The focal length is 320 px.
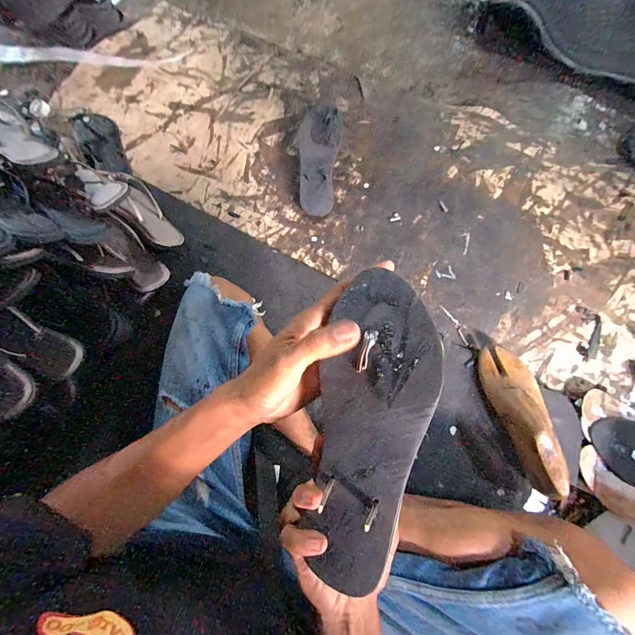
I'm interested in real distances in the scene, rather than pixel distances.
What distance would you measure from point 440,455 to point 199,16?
117.2 cm

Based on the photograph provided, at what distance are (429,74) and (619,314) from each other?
0.671 meters

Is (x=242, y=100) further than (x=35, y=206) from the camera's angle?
Yes

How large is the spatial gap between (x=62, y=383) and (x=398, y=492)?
0.542 metres

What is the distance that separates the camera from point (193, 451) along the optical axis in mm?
287

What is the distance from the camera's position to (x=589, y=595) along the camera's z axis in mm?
317

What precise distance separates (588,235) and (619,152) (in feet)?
0.762

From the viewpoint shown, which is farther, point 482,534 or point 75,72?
point 75,72

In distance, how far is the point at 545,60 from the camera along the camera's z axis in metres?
0.742

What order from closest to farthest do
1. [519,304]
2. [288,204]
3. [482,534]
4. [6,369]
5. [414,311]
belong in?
[414,311], [482,534], [6,369], [519,304], [288,204]

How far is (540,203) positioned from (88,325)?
889 mm

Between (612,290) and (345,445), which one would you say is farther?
(612,290)

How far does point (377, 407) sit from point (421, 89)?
0.828 m

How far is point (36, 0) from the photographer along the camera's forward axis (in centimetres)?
72.6

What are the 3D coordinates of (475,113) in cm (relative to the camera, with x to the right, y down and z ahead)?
(35.3, -45.5, 71.7)

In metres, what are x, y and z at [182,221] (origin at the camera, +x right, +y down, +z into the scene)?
(-0.275, -0.197, 0.654)

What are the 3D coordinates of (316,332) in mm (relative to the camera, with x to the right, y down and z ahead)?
(-1, 11, 235)

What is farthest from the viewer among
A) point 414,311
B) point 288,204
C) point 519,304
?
point 288,204

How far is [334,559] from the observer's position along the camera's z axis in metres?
0.245

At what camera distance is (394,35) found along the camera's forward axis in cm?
81.9

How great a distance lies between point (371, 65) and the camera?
795 mm

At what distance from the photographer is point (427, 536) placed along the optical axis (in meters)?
0.391

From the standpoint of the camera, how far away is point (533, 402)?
48.0 cm
